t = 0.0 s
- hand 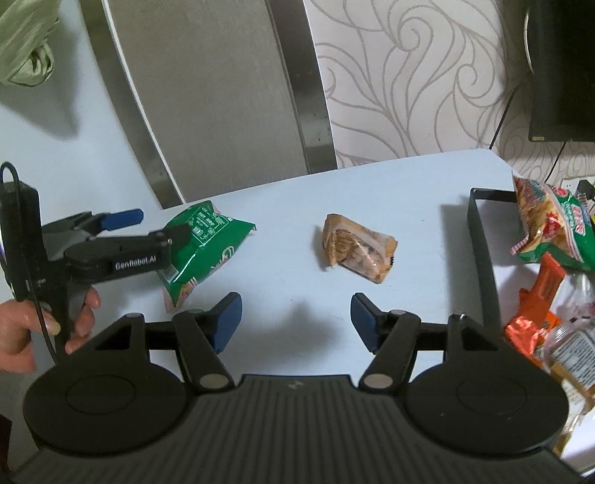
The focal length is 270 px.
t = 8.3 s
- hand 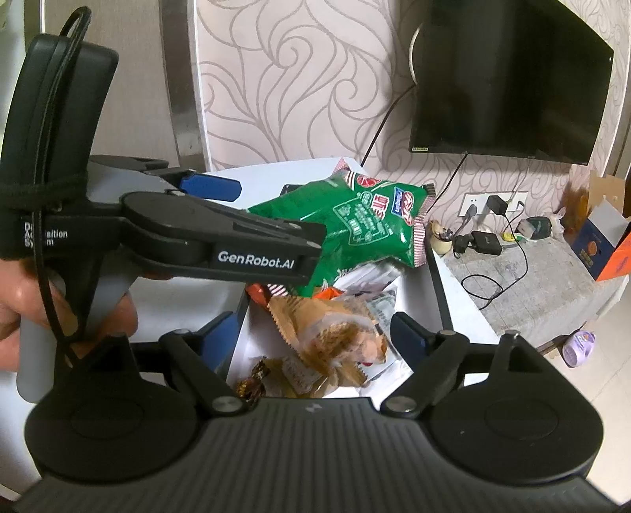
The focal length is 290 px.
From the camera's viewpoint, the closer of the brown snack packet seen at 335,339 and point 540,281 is the brown snack packet seen at 335,339.
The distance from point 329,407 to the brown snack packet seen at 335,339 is 13 cm.
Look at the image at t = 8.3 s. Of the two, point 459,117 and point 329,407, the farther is point 459,117.
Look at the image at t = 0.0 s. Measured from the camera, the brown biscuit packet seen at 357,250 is 25 cm away.
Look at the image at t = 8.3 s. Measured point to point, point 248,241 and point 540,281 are 104 cm apart.
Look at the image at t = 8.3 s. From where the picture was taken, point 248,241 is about 11 cm away.
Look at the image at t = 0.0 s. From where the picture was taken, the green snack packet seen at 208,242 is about 28 cm away.
